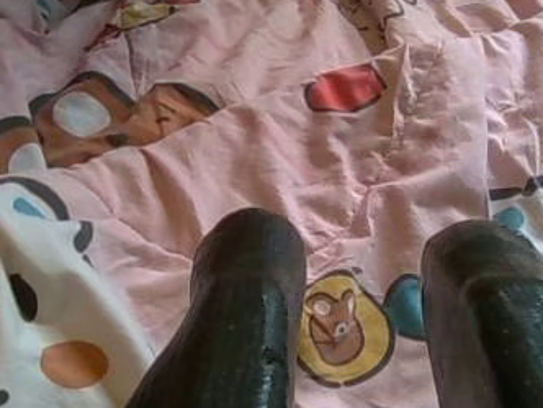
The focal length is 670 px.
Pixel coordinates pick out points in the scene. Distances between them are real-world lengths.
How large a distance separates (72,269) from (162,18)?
1.048 ft

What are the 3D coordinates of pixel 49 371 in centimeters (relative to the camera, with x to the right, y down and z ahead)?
(-9.6, 7.3, 29.1)

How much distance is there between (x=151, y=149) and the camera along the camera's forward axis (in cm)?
44.3

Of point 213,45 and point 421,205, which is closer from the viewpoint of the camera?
point 421,205

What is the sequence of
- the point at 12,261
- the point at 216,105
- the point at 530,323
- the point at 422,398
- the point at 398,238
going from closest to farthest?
the point at 530,323 < the point at 12,261 < the point at 422,398 < the point at 398,238 < the point at 216,105

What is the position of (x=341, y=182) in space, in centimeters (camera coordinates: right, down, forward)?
(4.7, -1.4, 43.9)

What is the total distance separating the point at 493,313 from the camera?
0.068 m

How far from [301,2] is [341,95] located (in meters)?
0.184

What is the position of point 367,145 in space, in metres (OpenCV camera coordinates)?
(0.067, -0.041, 0.460)

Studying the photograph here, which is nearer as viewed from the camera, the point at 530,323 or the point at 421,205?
the point at 530,323

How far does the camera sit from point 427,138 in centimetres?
46.4

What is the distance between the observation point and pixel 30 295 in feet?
1.002

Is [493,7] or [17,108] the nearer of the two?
[17,108]

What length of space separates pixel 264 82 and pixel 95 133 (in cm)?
13.3

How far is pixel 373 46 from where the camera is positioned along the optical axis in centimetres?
59.0

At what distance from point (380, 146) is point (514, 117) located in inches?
5.38

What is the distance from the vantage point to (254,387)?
2.53 inches

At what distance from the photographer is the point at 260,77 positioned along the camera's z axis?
1.709 ft

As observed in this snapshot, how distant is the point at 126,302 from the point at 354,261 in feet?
0.467

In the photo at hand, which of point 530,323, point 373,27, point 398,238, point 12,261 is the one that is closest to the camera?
point 530,323

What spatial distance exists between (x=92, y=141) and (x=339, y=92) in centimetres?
18.1

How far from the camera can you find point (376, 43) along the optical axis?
1.948 ft

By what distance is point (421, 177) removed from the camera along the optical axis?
445 mm
